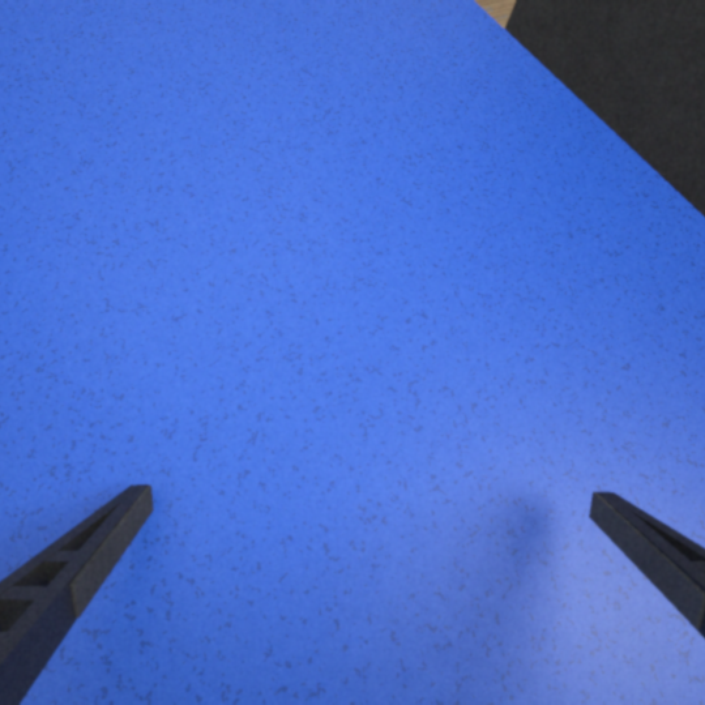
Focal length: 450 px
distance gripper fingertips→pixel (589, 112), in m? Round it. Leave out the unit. 0.20
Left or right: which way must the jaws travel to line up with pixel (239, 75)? left
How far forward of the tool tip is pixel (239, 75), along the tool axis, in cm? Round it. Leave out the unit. 11
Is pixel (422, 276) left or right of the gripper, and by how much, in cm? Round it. right by 2
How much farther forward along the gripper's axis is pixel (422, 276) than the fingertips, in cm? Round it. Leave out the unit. 6
